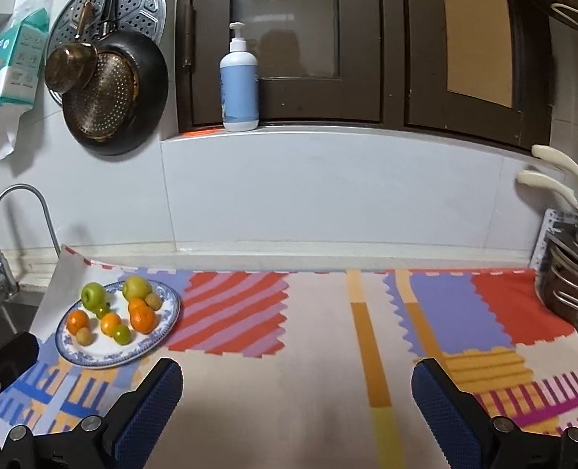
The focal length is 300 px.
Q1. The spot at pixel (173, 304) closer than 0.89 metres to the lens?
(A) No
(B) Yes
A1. B

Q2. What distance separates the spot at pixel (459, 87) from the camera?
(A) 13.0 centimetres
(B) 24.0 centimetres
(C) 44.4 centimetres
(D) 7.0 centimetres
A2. C

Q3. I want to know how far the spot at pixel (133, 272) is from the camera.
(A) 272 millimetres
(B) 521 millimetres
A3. B

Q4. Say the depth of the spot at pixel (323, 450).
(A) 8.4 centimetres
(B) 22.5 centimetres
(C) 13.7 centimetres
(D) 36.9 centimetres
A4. B

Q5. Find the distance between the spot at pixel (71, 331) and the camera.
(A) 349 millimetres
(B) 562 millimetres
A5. A

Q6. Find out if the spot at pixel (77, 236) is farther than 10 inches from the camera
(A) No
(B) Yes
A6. B

